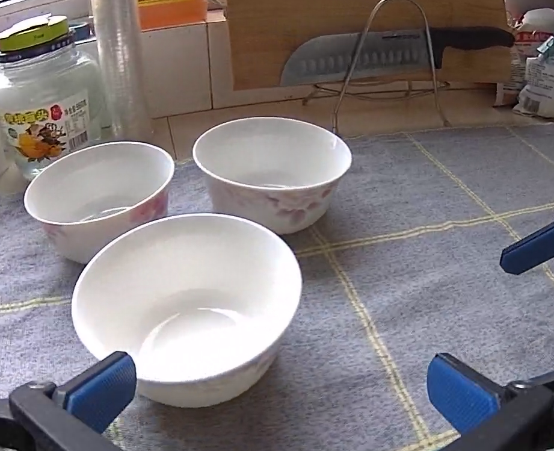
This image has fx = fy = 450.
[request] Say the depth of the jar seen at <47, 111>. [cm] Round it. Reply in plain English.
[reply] From where the picture was taken, the jar seen at <47, 111> is about 36 cm away.
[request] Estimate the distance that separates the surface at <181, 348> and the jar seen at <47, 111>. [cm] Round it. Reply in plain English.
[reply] The actual distance between the surface at <181, 348> and the jar seen at <47, 111> is close to 26 cm.
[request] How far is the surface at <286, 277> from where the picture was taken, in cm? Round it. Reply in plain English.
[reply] The depth of the surface at <286, 277> is 22 cm.
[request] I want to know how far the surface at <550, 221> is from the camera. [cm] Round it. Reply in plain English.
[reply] The surface at <550, 221> has a depth from the camera of 34 cm.
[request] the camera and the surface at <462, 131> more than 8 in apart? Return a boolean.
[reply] True
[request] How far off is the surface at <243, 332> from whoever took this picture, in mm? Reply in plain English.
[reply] Looking through the camera, the surface at <243, 332> is about 239 mm away.
